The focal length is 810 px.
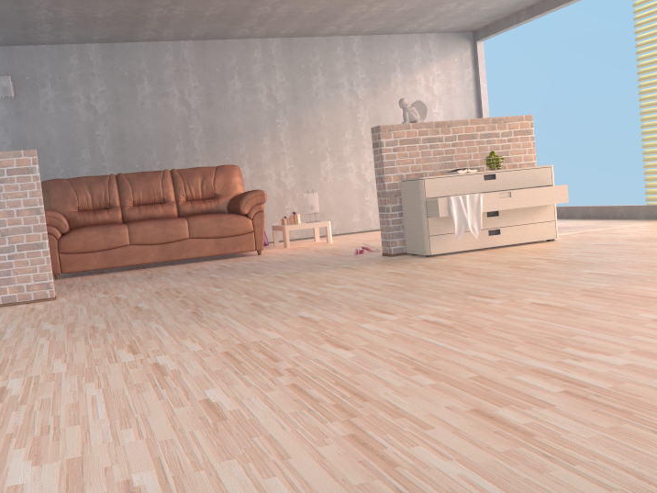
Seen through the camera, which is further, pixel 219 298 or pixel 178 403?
pixel 219 298

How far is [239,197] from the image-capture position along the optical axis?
8.27 m

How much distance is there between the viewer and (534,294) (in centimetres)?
383

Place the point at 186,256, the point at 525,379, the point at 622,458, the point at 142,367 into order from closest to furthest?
1. the point at 622,458
2. the point at 525,379
3. the point at 142,367
4. the point at 186,256

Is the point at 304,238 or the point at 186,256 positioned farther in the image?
the point at 304,238

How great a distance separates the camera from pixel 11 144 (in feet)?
29.8

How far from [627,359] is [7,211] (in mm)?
4563

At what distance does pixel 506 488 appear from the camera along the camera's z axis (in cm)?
150

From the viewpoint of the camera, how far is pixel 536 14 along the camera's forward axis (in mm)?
9265

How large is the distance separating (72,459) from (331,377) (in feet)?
2.80

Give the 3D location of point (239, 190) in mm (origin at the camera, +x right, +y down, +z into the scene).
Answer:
(-960, -602, 8825)

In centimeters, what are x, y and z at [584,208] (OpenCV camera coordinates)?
(280, -41, 881)

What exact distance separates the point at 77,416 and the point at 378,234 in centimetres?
741

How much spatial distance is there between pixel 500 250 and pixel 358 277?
4.77ft

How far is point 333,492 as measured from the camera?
1584 mm

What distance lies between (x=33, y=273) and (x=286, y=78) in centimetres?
503

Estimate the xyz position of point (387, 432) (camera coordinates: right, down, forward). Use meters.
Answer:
(0.14, 0.44, 1.93)

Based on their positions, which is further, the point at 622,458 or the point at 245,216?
the point at 245,216

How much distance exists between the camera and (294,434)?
1.99 m

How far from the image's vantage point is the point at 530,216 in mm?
6417

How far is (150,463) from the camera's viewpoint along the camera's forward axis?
1893 millimetres

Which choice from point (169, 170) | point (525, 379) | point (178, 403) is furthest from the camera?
point (169, 170)

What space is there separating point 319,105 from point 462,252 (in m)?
4.40
